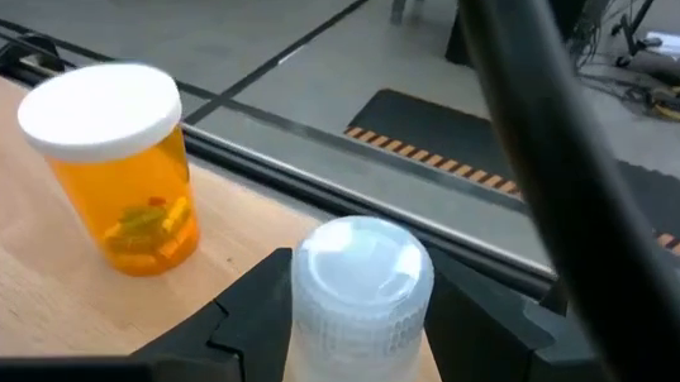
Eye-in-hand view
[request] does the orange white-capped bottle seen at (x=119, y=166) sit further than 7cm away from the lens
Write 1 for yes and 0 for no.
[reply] 1
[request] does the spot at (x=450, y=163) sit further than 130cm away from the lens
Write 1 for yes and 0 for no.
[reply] 1
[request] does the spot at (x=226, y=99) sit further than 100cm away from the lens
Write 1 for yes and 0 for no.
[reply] 1
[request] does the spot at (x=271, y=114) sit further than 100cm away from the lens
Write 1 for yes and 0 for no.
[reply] 1
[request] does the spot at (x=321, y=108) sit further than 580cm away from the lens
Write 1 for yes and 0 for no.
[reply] 0
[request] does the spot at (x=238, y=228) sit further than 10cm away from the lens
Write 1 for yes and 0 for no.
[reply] 1
